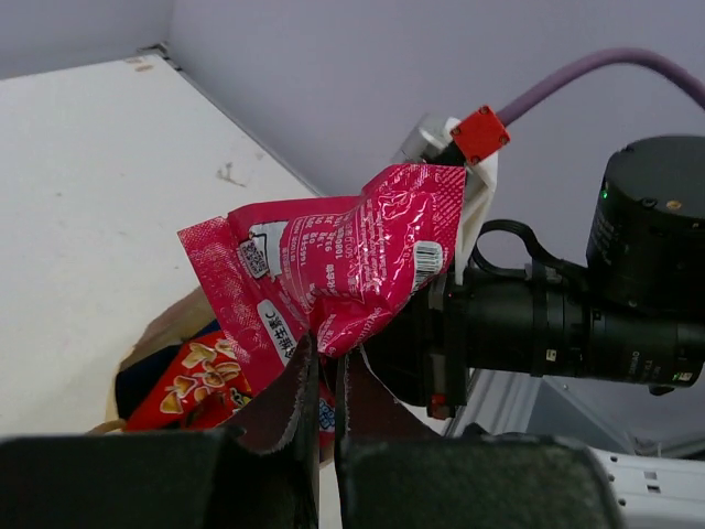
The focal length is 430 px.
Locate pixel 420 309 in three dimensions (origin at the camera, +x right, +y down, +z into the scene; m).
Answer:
(0.030, 0.021, 0.216)

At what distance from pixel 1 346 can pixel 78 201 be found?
184mm

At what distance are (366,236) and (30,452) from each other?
92 millimetres

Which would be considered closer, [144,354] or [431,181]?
[431,181]

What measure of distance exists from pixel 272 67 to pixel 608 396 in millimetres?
729

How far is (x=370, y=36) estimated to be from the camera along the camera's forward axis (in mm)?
570

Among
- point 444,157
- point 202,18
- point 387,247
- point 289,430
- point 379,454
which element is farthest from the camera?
point 202,18

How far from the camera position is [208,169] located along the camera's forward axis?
1.974 feet

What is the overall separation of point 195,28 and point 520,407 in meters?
0.77

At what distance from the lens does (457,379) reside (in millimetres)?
219

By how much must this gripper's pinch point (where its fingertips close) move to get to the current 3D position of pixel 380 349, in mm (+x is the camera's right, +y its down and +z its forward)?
(20, 22, 96)

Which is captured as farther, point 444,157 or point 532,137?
point 532,137

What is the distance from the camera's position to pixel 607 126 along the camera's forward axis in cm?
49.1

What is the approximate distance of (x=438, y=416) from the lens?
0.24 m

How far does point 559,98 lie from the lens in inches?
19.75

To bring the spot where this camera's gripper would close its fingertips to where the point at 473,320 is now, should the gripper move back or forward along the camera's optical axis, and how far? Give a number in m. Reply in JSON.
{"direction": "forward", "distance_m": 0.064}

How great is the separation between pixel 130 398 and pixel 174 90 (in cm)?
56.8

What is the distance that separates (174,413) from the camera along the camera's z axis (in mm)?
236

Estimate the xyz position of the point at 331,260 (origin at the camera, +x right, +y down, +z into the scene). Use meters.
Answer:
(-0.008, -0.002, 0.118)

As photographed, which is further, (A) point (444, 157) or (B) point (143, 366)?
(B) point (143, 366)

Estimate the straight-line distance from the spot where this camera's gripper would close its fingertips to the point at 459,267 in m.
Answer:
0.08

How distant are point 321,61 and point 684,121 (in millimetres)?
460

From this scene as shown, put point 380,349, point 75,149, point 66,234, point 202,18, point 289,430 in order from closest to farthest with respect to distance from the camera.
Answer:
point 289,430 < point 380,349 < point 66,234 < point 75,149 < point 202,18

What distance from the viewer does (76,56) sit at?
61.8 cm

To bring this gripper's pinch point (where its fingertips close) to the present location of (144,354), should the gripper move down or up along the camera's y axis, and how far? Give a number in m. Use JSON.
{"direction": "down", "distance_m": 0.027}

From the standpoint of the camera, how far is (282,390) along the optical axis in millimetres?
93

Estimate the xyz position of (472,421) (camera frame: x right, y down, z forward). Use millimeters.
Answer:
(145, 198, 551)
